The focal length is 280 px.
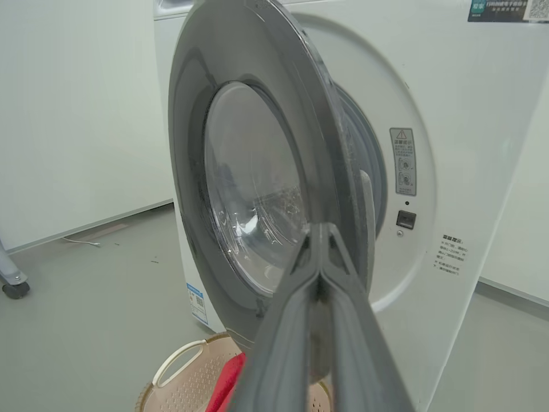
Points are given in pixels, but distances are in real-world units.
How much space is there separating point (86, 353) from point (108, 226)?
0.802m

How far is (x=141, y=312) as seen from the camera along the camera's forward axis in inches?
32.98

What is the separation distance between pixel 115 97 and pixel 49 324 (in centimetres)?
82.6

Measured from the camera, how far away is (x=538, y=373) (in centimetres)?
55.3

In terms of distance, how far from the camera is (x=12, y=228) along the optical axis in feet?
3.550

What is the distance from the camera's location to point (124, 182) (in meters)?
1.286

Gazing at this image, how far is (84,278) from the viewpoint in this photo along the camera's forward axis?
1000mm

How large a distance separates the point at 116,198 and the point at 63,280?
1.315 ft

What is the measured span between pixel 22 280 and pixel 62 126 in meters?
0.544

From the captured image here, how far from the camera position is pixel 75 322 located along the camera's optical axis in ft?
2.639

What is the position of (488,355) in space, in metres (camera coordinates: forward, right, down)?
(0.616, 0.544, 0.382)

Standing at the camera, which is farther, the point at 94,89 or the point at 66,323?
the point at 94,89

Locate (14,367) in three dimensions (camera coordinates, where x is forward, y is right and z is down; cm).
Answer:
(66.4, -61.1, 37.8)

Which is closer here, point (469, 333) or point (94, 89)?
point (469, 333)

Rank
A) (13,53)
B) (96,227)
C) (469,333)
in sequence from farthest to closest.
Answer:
(96,227)
(13,53)
(469,333)

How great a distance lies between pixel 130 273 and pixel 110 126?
587mm

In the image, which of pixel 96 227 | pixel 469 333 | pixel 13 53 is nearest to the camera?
pixel 469 333

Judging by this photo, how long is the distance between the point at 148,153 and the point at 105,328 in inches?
30.68

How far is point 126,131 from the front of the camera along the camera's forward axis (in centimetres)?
122.8

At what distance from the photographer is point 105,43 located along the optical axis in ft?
3.589

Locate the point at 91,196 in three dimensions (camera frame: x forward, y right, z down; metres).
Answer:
(1.221, -0.740, -0.036)

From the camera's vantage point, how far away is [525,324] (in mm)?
693

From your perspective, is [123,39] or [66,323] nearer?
[66,323]
